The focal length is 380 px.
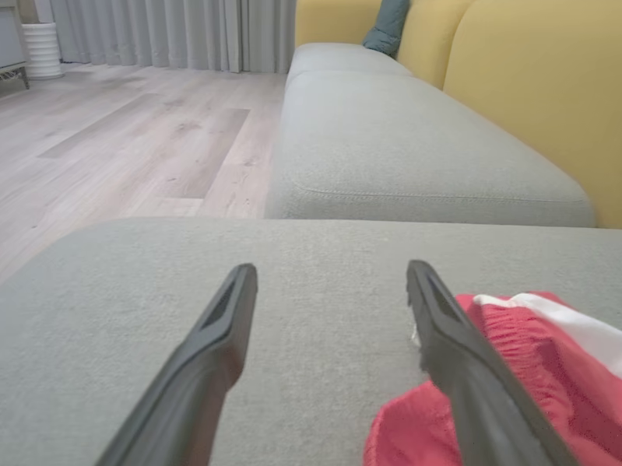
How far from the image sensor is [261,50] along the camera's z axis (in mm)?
3425

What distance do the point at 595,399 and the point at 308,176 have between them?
0.502 metres

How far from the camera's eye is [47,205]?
3.888 feet

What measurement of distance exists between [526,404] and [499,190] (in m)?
0.610

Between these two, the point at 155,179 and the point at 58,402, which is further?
the point at 155,179

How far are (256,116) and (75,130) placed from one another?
2.955ft

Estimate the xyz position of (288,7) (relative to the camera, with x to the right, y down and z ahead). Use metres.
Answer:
(-0.190, -1.929, 3.263)

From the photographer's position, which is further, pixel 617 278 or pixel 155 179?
pixel 155 179

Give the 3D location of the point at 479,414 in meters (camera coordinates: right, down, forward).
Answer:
(0.029, 0.032, 0.064)

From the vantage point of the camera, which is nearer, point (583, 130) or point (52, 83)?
point (583, 130)

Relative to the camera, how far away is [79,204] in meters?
1.202

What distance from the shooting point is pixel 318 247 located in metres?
0.374

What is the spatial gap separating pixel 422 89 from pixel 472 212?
0.780 m

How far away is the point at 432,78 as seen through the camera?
1.578m

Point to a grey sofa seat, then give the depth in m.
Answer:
(408, 146), 0.684 m

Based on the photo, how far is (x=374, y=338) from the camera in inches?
10.40

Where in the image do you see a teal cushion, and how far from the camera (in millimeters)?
(388,22), 2148 millimeters

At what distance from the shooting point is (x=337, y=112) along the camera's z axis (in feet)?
2.866

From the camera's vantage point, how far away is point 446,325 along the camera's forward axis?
3.10 inches
